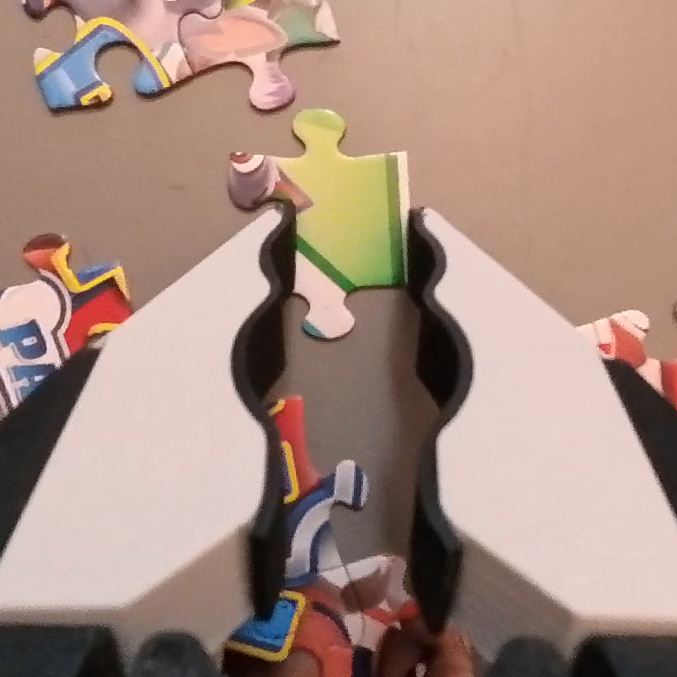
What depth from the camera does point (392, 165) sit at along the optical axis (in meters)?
0.154

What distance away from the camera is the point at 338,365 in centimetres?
15.7

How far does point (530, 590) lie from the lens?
6.8 cm

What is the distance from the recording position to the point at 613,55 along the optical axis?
0.496ft
